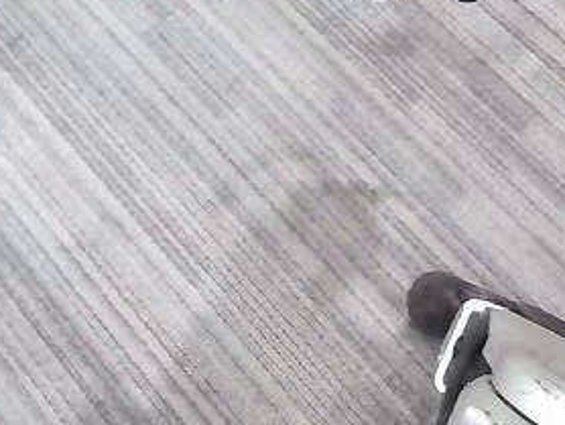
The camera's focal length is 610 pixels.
i need the depth for point <374, 31>
Options: 35.3 inches | 25.1 inches | 17.8 inches | 12.7 inches
25.1 inches

i need the depth for point <307, 257>
Options: 13.1 inches | 24.1 inches | 3.9 inches | 7.2 inches
24.1 inches

i need the depth for point <155, 116>
Options: 57.8 inches | 26.6 inches | 125.4 inches
26.6 inches

i need the depth for point <330, 45>
Options: 14.7 inches | 8.5 inches | 44.2 inches | 25.5 inches
25.5 inches

